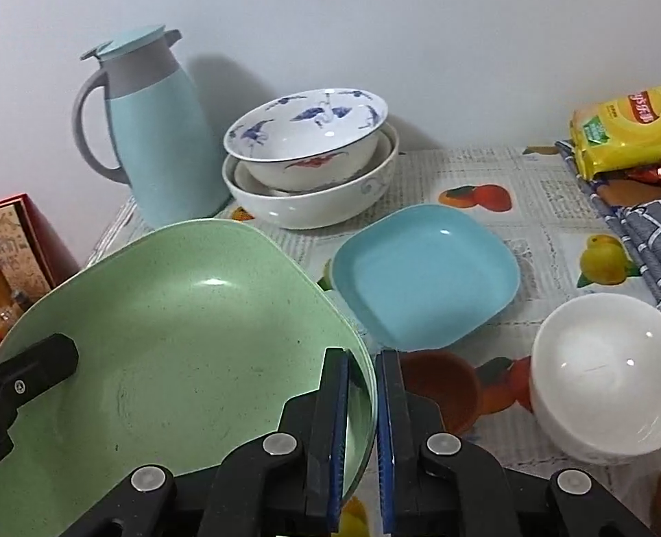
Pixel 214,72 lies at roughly 497 mm from the camera.
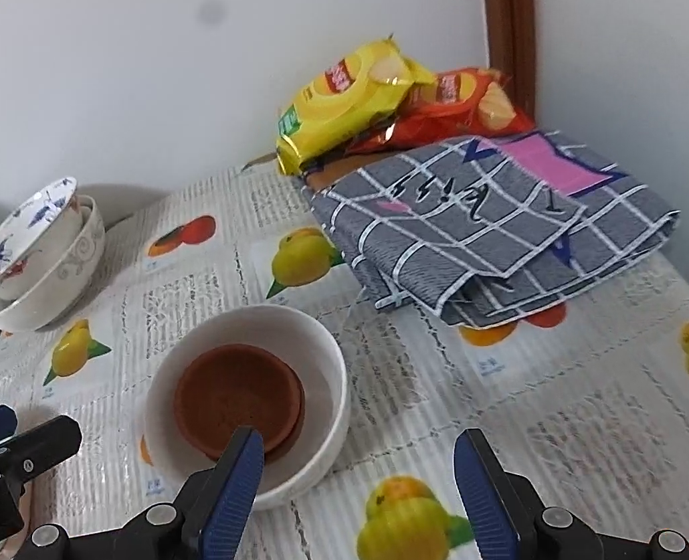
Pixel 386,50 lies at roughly 381 mm from the camera.
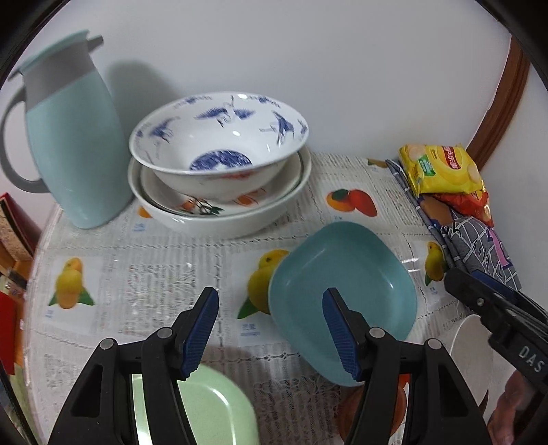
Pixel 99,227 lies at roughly 203 mm from the camera.
